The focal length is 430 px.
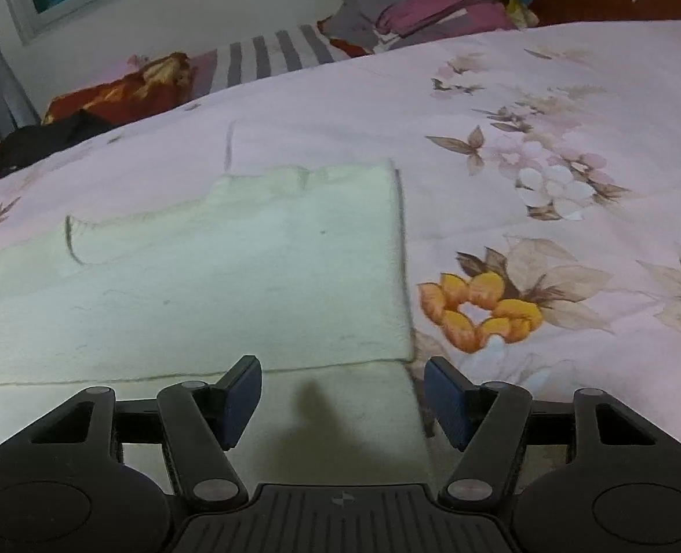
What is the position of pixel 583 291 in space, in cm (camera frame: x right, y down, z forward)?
(13.5, 0.9, 21.3)

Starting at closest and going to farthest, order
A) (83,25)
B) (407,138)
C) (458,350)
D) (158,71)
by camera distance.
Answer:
(458,350), (407,138), (158,71), (83,25)

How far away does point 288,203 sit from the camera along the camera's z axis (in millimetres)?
297

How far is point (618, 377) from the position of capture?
0.565 feet

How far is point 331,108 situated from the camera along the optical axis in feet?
1.295

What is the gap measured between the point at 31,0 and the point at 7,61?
0.293 metres

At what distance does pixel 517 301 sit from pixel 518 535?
0.189 m

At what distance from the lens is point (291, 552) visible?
0.046m

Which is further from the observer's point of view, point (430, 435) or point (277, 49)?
point (277, 49)

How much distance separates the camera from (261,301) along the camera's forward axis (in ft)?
0.793

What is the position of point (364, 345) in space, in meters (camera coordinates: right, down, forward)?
(0.012, 0.034, 0.211)

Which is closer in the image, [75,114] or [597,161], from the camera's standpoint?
[597,161]

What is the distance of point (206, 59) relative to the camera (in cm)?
147.5

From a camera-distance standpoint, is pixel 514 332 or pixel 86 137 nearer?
pixel 514 332

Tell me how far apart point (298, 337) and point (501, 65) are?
383 millimetres

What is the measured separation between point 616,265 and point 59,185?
0.516 m

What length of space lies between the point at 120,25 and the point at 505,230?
1.833 metres

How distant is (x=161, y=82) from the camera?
3.440 ft

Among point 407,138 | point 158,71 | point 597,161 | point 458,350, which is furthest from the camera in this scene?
point 158,71

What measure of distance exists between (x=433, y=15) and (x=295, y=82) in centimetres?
87.0

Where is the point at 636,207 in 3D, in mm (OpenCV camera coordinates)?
(203, -46, 243)

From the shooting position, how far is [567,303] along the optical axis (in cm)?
21.0

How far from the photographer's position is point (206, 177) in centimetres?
34.7
